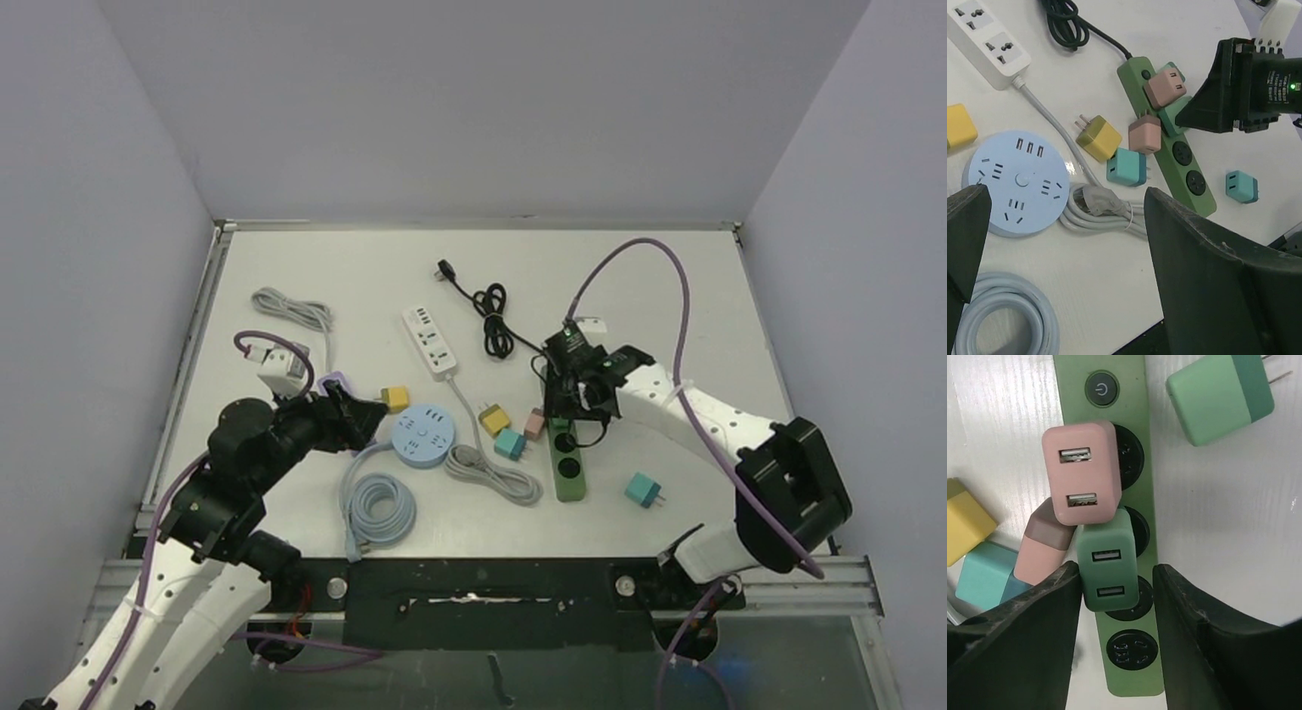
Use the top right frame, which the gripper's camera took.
To grasp the round blue strip at pixel 1024,181, the jaws have to slide left.
